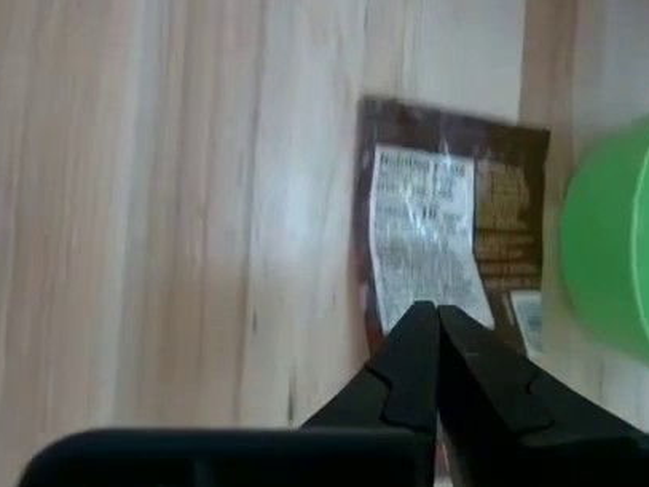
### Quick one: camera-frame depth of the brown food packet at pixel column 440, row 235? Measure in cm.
The camera is 17.9 cm from the brown food packet at pixel column 440, row 235.

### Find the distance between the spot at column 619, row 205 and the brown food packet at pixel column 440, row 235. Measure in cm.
Looks like 5.9 cm.

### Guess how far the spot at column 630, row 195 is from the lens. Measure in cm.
It's about 15.3 cm away.

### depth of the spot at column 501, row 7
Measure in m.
Approximately 0.188 m.

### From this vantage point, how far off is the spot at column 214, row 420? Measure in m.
It's roughly 0.157 m from the lens.

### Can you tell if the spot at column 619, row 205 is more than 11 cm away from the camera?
yes

